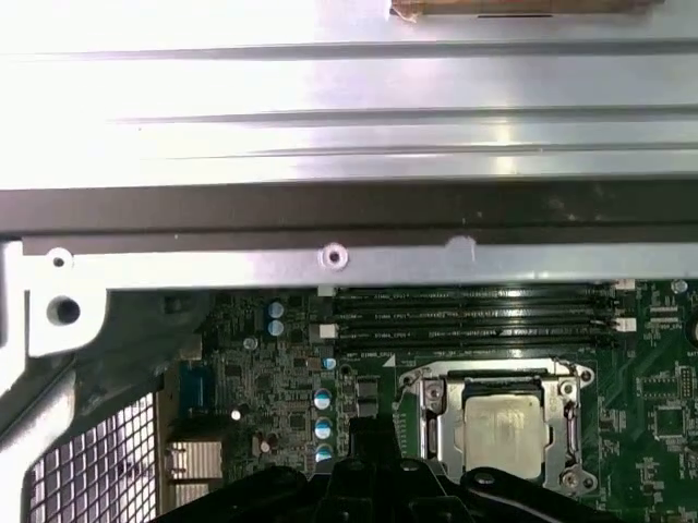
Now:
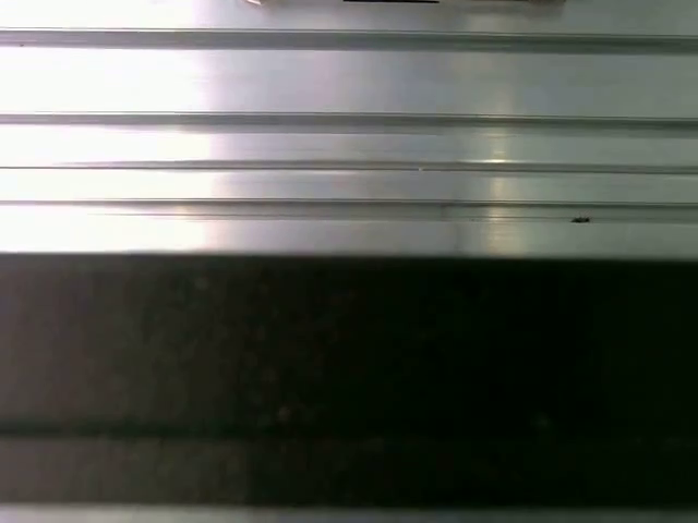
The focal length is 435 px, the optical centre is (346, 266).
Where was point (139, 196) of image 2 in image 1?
[318, 175]
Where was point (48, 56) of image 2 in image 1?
[245, 66]
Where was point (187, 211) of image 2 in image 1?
hidden
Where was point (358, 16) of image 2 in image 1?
[487, 30]
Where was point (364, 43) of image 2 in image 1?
[492, 51]
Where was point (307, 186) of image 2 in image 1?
[448, 165]
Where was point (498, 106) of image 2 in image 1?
[595, 99]
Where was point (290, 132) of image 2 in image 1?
[436, 123]
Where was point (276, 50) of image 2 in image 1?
[424, 58]
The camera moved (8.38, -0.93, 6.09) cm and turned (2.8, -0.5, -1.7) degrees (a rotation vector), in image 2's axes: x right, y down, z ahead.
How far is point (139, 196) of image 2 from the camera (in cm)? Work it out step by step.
Match in image 1: (318, 175)
Lens distortion: small
With the camera's turn undone = (318, 175) rotated by (-2.8, 0.5, 1.7) degrees = (324, 196)
Parallax in x = 324 − 139 = 185 px
Pixels from centre = 324 − 346 = -22 px
Depth = (focal length × move right − pixels from centre × move ahead) ÷ parallax = (435 × 8.38 − (-22) × 6.09) ÷ 185 = (3645.3 − (-133.98)) ÷ 185 = 3779.28 ÷ 185 = 20.4 cm
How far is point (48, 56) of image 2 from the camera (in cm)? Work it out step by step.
Match in image 1: (245, 66)
Lens distortion: small
With the camera's turn undone = (245, 66) rotated by (-2.8, 0.5, 1.7) degrees = (257, 89)
Parallax in x = 257 − 48 = 209 px
Pixels from centre = 257 − 346 = -89 px
Depth = (focal length × move right − pixels from centre × move ahead) ÷ parallax = (435 × 8.38 − (-89) × 6.09) ÷ 209 = (3645.3 − (-542.01)) ÷ 209 = 4187.31 ÷ 209 = 20.0 cm
